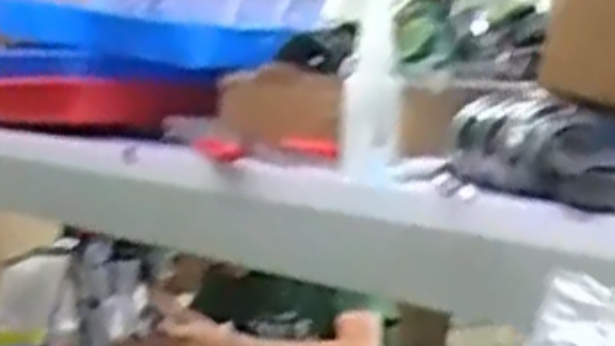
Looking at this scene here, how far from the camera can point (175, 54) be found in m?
0.801

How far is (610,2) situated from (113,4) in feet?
1.243

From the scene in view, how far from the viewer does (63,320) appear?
189.0cm

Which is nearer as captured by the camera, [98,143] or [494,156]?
[494,156]

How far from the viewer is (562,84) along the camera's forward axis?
61.9 cm

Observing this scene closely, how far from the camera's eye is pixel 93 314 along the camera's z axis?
186.0 cm

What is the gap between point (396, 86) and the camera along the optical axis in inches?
27.45

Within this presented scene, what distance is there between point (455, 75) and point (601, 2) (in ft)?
0.478

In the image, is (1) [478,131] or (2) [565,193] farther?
(1) [478,131]

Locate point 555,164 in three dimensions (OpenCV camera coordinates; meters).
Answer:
(0.109, -0.004, 0.546)

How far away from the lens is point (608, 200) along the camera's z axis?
22.22 inches

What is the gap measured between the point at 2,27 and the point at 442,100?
1.303 ft

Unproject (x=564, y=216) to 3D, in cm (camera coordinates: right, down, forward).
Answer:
(11.6, 2.0, 56.1)

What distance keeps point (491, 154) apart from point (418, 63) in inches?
5.40

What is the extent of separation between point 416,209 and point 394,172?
72 mm

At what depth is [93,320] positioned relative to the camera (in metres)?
1.862

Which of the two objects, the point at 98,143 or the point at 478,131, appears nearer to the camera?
the point at 478,131

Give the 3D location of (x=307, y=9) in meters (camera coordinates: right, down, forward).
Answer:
(0.000, -0.121, 0.908)

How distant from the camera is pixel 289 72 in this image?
2.453 ft

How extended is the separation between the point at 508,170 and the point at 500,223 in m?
0.032

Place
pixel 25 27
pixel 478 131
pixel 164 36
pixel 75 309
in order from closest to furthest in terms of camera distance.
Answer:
pixel 478 131, pixel 164 36, pixel 25 27, pixel 75 309

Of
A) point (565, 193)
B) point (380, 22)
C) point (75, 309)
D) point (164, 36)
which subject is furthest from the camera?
point (75, 309)

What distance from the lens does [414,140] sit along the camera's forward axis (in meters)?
0.707
